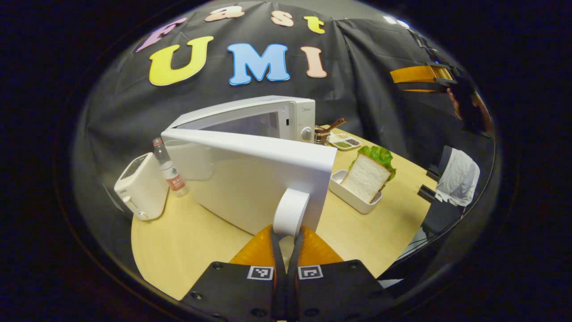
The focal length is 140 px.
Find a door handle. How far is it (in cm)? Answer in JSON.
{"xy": [290, 212], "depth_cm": 11.3}
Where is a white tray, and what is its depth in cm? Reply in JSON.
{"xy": [346, 197], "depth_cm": 36.7}
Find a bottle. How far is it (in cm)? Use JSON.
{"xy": [170, 167], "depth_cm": 35.4}
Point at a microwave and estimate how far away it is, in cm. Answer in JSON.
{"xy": [268, 118], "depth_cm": 46.7}
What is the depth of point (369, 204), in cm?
30.3
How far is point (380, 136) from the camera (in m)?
0.904
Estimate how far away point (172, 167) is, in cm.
36.4
